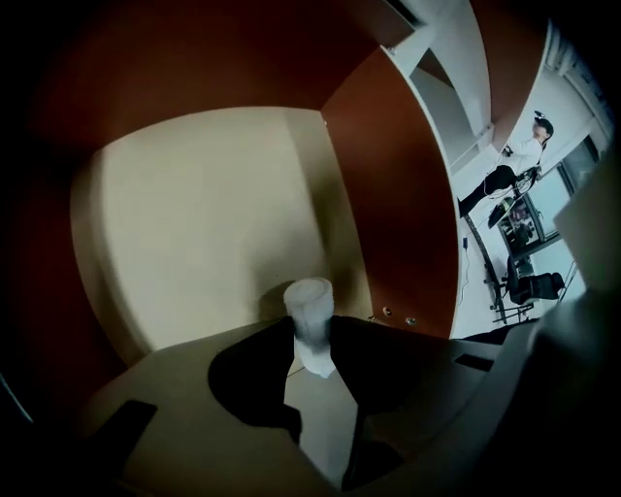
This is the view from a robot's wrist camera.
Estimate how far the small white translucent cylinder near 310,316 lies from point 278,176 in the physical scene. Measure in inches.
5.0 inches
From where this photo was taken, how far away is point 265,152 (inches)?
5.0 inches
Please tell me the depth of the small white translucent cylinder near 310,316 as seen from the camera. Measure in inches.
3.6 inches
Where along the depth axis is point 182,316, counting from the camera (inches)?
4.0 inches
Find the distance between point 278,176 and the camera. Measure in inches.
5.3 inches
